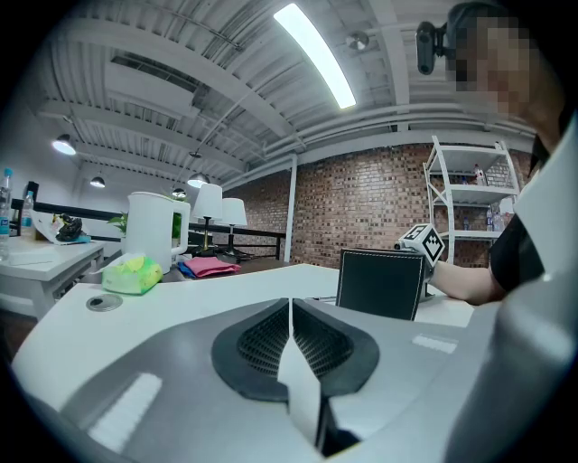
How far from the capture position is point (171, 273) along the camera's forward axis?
33.1cm

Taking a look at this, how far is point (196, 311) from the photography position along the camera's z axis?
7.09 inches

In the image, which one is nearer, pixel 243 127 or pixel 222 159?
pixel 243 127

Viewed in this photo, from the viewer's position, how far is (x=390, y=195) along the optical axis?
6.232 feet

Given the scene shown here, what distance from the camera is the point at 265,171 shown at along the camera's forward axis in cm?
335.1

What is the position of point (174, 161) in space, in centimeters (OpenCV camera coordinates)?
(-364.1, -220.3, 330.6)

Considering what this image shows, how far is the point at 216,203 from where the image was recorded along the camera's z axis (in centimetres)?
66.3

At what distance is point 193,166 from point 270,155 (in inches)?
118.58

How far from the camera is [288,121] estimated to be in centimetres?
216.9

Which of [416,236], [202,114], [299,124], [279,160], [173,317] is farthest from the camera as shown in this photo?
[279,160]

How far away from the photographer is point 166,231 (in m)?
0.337

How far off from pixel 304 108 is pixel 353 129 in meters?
0.893

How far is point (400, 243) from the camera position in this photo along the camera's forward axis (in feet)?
0.874

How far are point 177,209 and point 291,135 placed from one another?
2.420 metres

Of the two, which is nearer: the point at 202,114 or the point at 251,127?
the point at 202,114

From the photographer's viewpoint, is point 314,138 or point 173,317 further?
point 314,138

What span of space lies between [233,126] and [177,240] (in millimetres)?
2762

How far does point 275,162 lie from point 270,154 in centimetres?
25.1

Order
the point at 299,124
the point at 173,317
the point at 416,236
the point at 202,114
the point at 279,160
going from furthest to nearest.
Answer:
the point at 279,160 > the point at 299,124 > the point at 202,114 > the point at 416,236 > the point at 173,317

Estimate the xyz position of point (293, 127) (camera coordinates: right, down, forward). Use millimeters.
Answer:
(90, -2021, 2314)

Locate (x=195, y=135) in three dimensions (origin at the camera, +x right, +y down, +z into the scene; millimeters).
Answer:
(-2159, -2200, 2394)

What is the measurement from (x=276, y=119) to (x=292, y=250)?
2.455 m

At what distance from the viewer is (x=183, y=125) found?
2.008m
